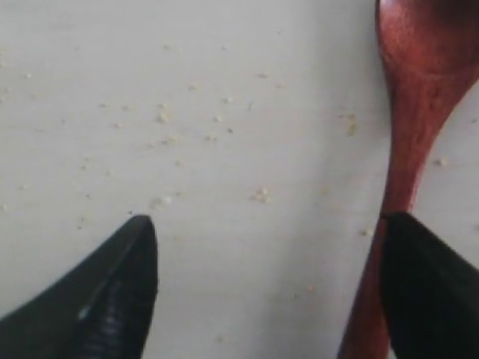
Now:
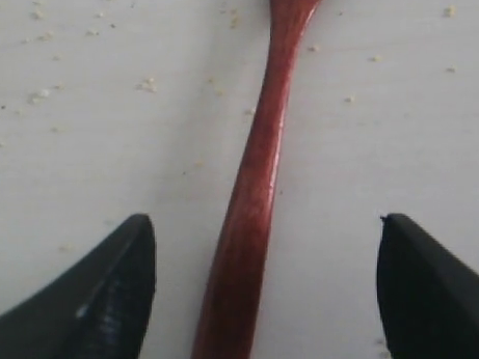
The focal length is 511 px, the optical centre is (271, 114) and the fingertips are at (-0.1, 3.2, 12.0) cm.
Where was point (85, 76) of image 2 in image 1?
[203, 183]
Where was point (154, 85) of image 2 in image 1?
[267, 196]
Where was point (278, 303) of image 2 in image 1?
out of view
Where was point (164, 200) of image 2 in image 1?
[277, 323]
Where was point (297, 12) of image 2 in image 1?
[422, 127]
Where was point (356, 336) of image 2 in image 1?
out of view
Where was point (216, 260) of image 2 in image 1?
out of view
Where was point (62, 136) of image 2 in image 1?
[181, 245]
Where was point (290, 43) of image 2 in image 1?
[413, 163]
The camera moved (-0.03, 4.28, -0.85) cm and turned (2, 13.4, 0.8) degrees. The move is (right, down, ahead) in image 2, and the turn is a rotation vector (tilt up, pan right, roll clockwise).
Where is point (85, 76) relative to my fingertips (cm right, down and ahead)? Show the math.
Same point in image 1: (203, 183)
Lens distortion: small
Without the rotation = (203, 183) rotated by (-2, -13.4, -0.8) degrees = (75, 208)
Shift in y = 208 − 76 = 132 px
Pixels from centre = 208 − 114 = 94 px
Depth = (focal length × move down − pixels from centre × move ahead) / shift = (511 × 4.28 − 94 × (-0.85)) / 132 = (2187.08 − (-79.9)) / 132 = 2266.98 / 132 = 17.2 cm
Right of the camera = (x − centre x) × depth / focal length = (85 − 271) × 17.2 / 511 = -6.3 cm
Down from the camera = (y − centre y) × depth / focal length = (76 − 114) × 17.2 / 511 = -1.3 cm
Offset = (right, down, depth) − fingertips = (-6.3, -1.3, 17.2) − (-0.1, 3.2, 12.0) = (-6.2, -4.5, 5.2) cm
Would closing now pinch that exact spot? no
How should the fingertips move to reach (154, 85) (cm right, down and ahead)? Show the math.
Same point in image 1: (267, 196)
Lens distortion: small
Without the rotation = (267, 196) rotated by (-2, -13.4, -0.8) degrees = (146, 218)
Shift in y = 218 − 85 = 133 px
Pixels from centre = 218 − 114 = 104 px
Depth = (focal length × move down − pixels from centre × move ahead) / shift = (511 × 4.28 − 104 × (-0.85)) / 133 = (2187.08 − (-88.4)) / 133 = 2275.48 / 133 = 17.1 cm
Right of the camera = (x − centre x) × depth / focal length = (154 − 271) × 17.1 / 511 = -3.9 cm
Down from the camera = (y − centre y) × depth / focal length = (85 − 114) × 17.1 / 511 = -1.0 cm
Offset = (right, down, depth) − fingertips = (-3.9, -1.0, 17.1) − (-0.1, 3.2, 12.0) = (-3.8, -4.2, 5.1) cm
Would closing now pinch that exact spot? no
